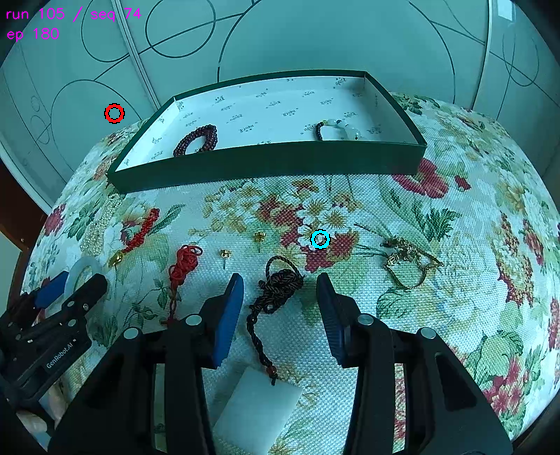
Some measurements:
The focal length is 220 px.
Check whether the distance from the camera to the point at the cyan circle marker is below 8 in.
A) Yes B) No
A
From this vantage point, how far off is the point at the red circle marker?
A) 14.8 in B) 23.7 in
A
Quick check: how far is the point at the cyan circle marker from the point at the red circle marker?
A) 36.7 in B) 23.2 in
B
